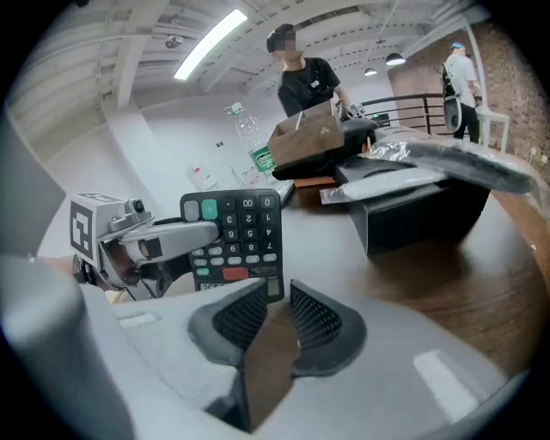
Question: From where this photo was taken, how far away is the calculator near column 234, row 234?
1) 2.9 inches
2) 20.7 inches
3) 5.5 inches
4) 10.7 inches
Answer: 3

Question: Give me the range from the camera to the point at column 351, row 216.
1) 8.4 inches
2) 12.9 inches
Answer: 1

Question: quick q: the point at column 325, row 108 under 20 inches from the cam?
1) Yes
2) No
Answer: 1

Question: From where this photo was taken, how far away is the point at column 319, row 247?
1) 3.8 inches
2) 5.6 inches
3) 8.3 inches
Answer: 3

